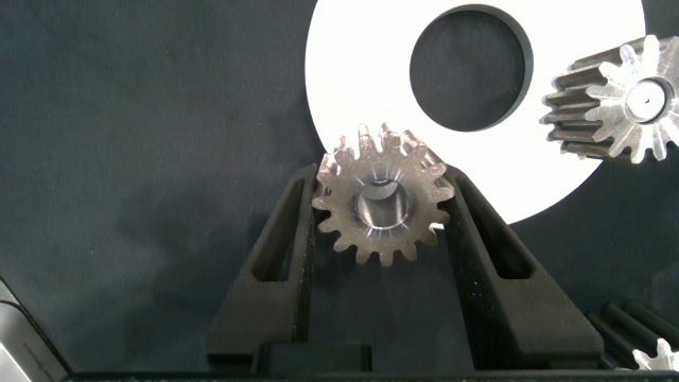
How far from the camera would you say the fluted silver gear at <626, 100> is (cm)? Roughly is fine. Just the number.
11

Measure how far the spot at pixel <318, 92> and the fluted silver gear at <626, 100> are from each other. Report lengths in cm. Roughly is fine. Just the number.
11

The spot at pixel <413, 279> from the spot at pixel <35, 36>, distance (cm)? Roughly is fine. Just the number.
20

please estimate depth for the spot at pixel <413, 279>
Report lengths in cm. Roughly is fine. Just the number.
16

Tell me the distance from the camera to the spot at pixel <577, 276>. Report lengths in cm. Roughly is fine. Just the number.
16

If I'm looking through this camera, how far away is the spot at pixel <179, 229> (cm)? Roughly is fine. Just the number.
17

